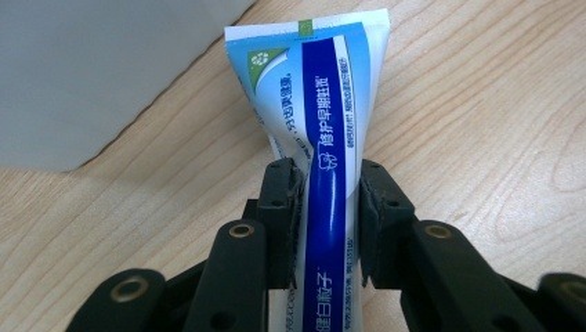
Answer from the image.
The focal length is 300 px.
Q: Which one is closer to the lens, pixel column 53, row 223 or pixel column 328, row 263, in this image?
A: Pixel column 328, row 263
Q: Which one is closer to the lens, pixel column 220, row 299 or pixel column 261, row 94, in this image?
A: Pixel column 220, row 299
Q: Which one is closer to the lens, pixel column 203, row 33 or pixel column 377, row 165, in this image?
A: Pixel column 377, row 165
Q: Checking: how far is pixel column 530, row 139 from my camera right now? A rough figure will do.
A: 12 cm
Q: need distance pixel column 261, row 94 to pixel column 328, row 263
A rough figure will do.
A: 5 cm
